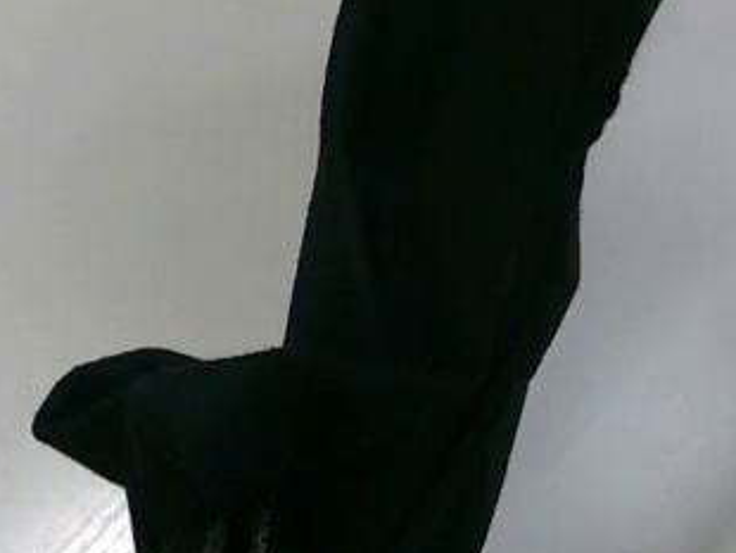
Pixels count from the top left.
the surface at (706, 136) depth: 0.471 m
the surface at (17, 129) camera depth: 0.418 m
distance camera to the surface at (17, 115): 0.419 m
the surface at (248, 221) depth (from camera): 0.423 m
